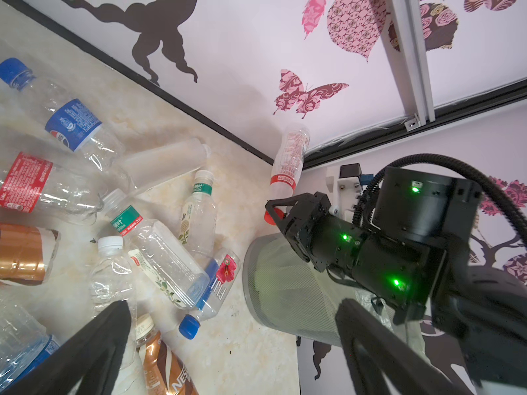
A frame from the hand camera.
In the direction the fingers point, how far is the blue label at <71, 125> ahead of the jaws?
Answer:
0.231 m.
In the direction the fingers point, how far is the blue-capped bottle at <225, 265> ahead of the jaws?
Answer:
0.261 m.
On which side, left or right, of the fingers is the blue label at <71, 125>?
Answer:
Left.
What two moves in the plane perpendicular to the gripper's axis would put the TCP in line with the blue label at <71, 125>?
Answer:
0.205 m to the left; 0.027 m up.
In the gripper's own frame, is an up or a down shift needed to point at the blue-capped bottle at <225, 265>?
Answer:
Down.
